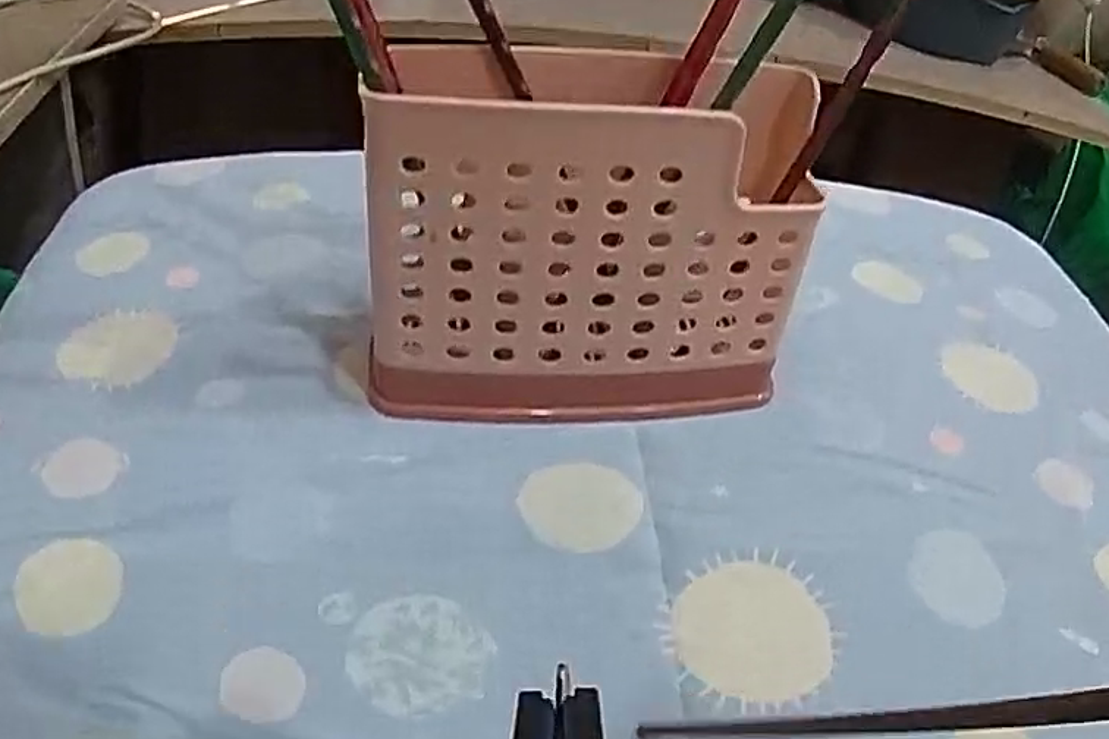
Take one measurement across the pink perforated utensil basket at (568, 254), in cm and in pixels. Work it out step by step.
True span: about 15.8 cm
Edge pixels: (591, 50), (591, 418)
Span in the image = 418 - 50 = 368 px
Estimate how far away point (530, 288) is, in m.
0.347
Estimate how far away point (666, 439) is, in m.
0.390
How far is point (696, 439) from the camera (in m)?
0.391
